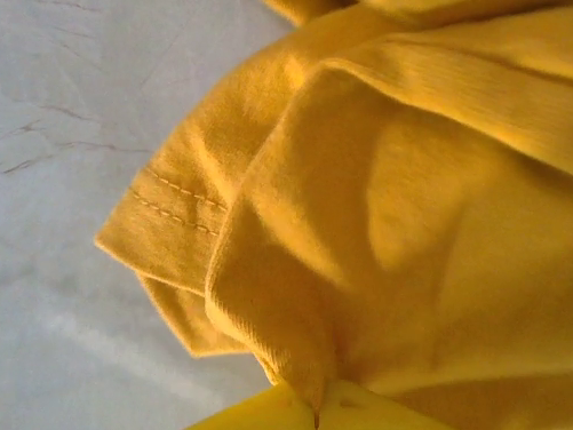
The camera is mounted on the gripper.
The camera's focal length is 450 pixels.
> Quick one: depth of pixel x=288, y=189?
approx. 94 mm
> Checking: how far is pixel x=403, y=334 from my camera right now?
approx. 100 mm
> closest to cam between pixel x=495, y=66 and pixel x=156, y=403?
pixel x=495, y=66
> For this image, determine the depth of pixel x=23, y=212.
approx. 117 mm
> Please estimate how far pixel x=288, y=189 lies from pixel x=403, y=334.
approx. 42 mm
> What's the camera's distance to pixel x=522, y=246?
approx. 97 mm
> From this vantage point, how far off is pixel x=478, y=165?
approx. 98 mm
